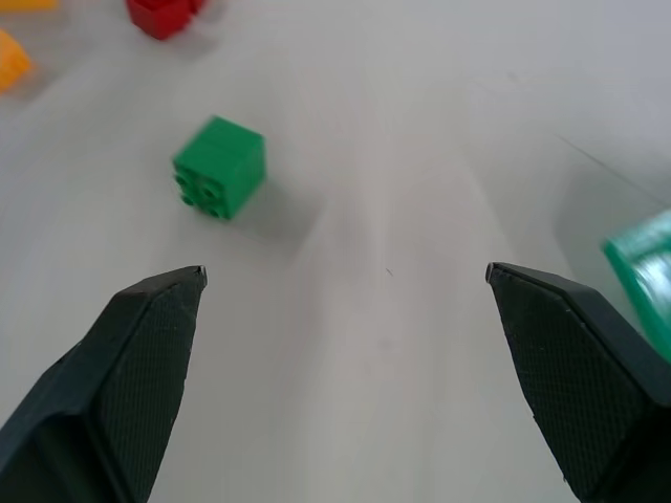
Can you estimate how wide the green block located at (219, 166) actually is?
0.041 metres

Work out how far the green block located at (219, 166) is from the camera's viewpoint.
0.194 metres

